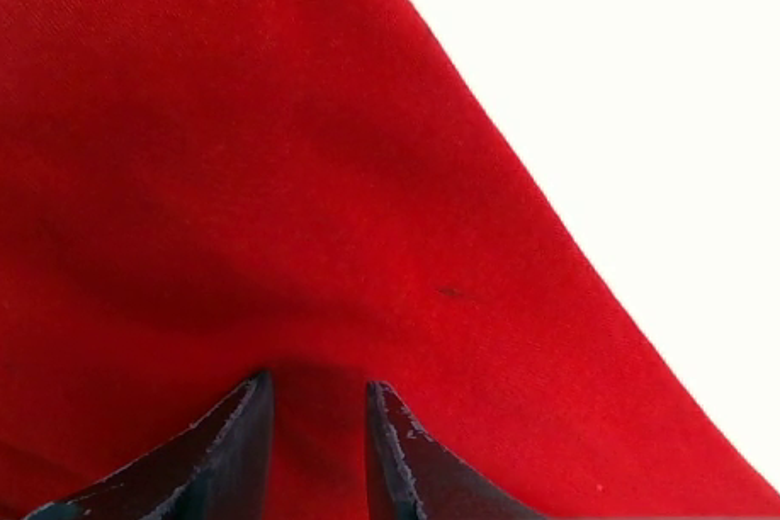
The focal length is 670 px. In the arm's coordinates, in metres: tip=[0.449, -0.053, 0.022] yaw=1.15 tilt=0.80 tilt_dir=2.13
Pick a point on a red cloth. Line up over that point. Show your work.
Red cloth: pixel (136, 155)
Going straight down, the gripper lands at: (282, 371)
Offset right in the image: about -0.032 m
Offset up in the image: about 0.051 m
Image right, in the arm's axes = (cos(yaw), sin(yaw)) = (cos(1.15), sin(1.15)) = (0.408, 0.913)
Image up, in the arm's axes = (-sin(yaw), cos(yaw)) = (-0.913, 0.408)
Move = offset right * image right + offset up * image up = -0.032 * (0.408, 0.913) + 0.051 * (-0.913, 0.408) = (-0.060, -0.008) m
Target = tip + move = (0.449, -0.053) + (-0.060, -0.008) = (0.389, -0.061) m
Distance to move = sqrt((-0.060)^2 + (-0.008)^2) = 0.061 m
Lined up to begin with (within 0.02 m)? 0.061 >= 0.02, so no
